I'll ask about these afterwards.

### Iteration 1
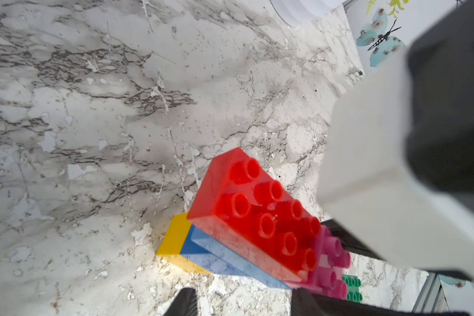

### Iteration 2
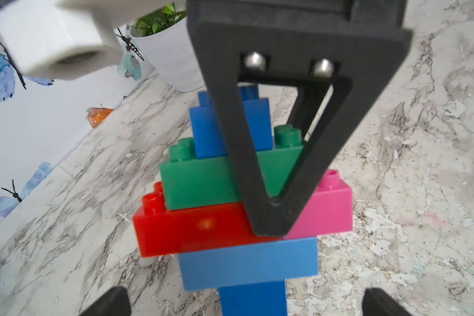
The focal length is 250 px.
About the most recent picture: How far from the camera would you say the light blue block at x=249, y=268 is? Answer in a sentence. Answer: The camera sees the light blue block at x=249, y=268 at a depth of 108 mm.
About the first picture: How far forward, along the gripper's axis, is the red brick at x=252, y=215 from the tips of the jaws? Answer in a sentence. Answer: The gripper's remaining advance to be level with the red brick at x=252, y=215 is 18 mm.
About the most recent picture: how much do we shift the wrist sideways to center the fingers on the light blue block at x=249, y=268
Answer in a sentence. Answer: Centering the tool tip on the light blue block at x=249, y=268 calls for a sideways translation of 3 mm right.
